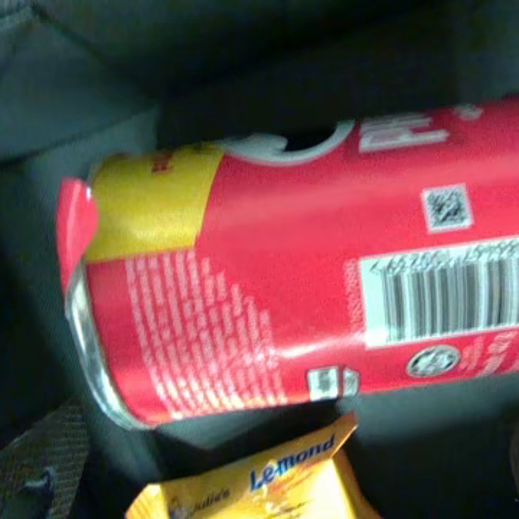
[request] How far does the yellow packet sit from the gripper fingertips? A rough figure will do. Reply in plain English.
[reply] About 6 cm from the yellow packet.
[request] quick check: the can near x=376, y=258 left or right of the tool tip
Reply in plain English.
[reply] The can? right.
[request] in gripper-cam coordinates, is the can an up move or a down move? Reply in plain English.
[reply] Should be up.
